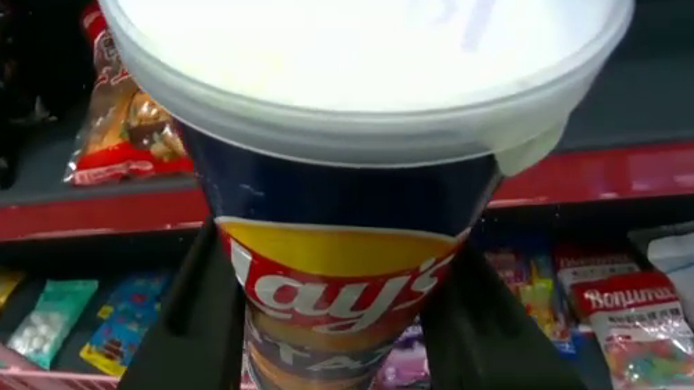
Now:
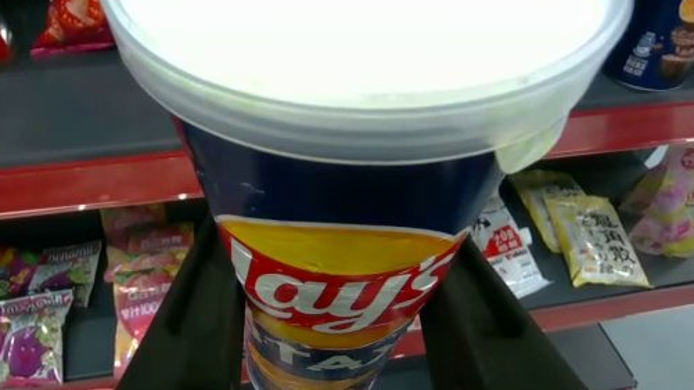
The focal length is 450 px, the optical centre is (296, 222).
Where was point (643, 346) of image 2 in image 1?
out of view
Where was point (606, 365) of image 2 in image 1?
out of view
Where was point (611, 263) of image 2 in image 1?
out of view
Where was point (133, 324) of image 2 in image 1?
hidden
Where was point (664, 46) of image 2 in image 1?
out of view
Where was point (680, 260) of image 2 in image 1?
out of view
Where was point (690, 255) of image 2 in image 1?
out of view
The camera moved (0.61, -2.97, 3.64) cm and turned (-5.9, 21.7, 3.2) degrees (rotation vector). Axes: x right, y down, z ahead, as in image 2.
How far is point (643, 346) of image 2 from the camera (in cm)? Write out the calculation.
In image 1: out of view, so can't triangulate
Depth by eye: about 122.9 cm
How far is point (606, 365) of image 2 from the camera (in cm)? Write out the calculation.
In image 1: out of view, so can't triangulate
Depth by eye: about 108.1 cm
